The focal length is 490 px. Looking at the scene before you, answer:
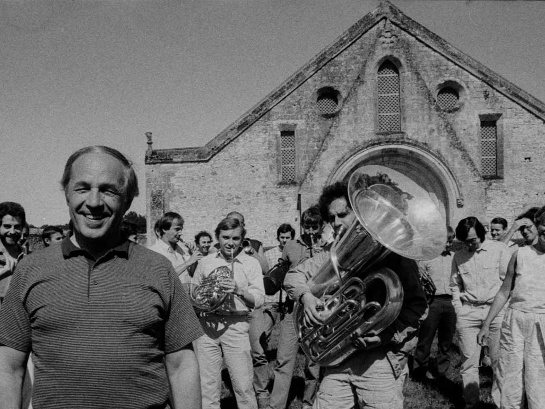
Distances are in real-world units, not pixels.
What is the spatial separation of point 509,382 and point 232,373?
2914 mm

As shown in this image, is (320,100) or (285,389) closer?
(285,389)

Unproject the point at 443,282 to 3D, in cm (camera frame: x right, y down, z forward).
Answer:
(253, 117, 772)

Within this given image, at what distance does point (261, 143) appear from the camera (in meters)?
18.2

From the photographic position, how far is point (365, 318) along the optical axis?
12.0 ft

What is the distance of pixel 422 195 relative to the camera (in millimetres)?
4264

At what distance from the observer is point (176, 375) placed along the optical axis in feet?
7.43

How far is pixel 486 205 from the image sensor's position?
60.2 ft

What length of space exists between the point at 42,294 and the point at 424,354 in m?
7.00

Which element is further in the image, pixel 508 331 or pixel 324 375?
pixel 508 331

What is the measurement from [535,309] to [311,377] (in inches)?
102

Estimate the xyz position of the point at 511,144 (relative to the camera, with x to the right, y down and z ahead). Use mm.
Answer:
(8432, -2148, 18629)

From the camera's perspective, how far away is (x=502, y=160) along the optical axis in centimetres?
1864

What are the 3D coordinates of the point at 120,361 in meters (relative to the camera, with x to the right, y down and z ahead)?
(-0.65, 0.67, 2.03)

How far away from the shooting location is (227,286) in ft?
17.9

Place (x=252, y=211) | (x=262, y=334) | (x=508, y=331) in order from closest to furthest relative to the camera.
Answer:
(x=508, y=331)
(x=262, y=334)
(x=252, y=211)

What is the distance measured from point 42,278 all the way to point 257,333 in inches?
188

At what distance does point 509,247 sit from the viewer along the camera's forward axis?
8.19 meters

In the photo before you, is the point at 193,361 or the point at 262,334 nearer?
the point at 193,361

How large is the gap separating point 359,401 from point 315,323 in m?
0.68

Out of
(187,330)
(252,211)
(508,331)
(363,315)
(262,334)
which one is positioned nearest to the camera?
(187,330)

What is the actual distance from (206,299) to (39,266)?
11.6 feet

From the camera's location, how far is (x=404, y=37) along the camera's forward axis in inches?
745
